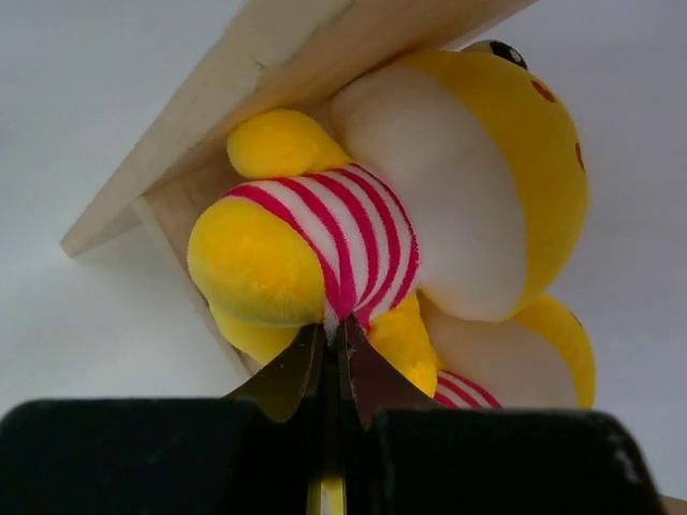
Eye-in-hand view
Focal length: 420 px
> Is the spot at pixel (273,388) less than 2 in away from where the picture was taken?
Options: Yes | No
No
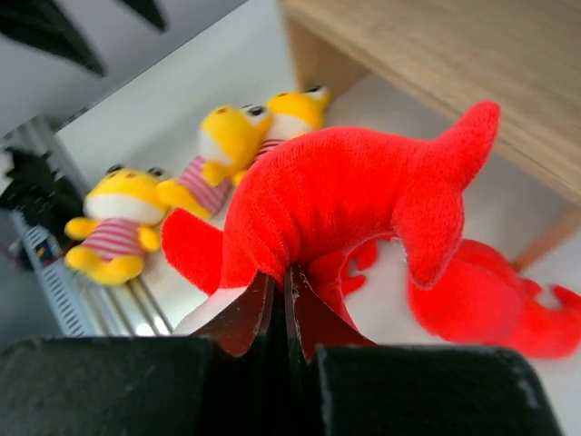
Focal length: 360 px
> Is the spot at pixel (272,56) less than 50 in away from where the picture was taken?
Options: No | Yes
Yes
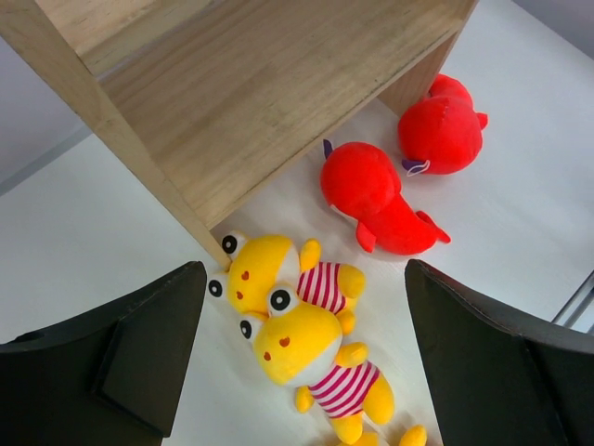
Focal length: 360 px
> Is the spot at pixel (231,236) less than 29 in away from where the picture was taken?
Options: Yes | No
Yes
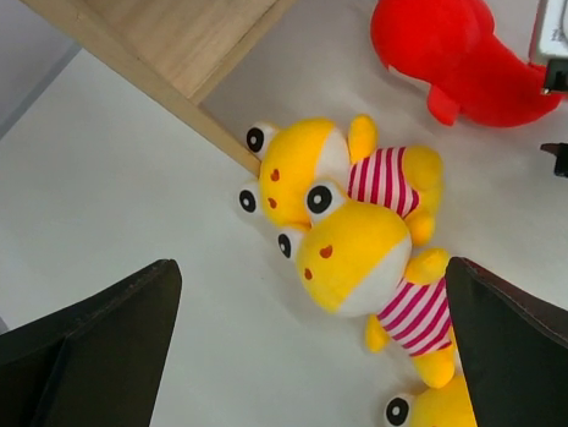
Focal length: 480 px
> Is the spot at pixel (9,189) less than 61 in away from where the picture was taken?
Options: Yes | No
Yes
